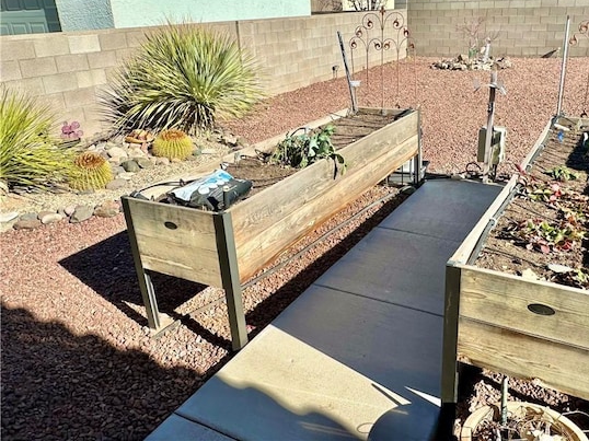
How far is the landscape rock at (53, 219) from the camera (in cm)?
391.6
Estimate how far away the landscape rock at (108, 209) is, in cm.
407.4
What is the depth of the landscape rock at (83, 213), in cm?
397.3
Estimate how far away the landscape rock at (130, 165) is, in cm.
494.5
